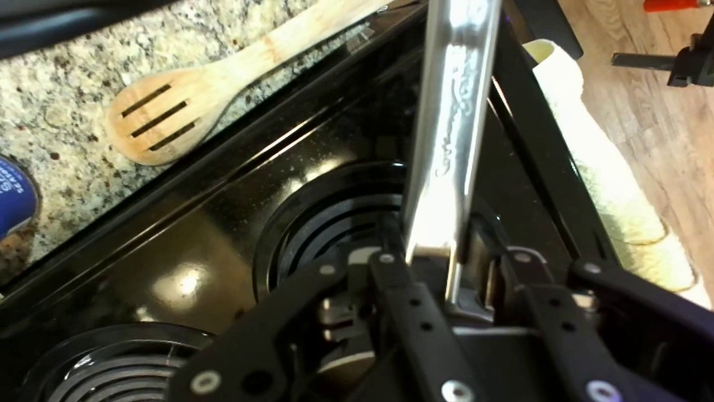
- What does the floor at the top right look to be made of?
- The floor looks like wood or wood-look planks.
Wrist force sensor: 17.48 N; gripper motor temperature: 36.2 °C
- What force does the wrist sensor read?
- The wrist force sensor reads 17.48 N.
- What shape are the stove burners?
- The burners are round, with coiled rings.
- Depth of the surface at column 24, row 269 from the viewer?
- Around 35 cm
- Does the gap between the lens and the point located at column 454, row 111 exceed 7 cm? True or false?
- True
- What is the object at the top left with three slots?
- It is a slotted spoon or spatula.
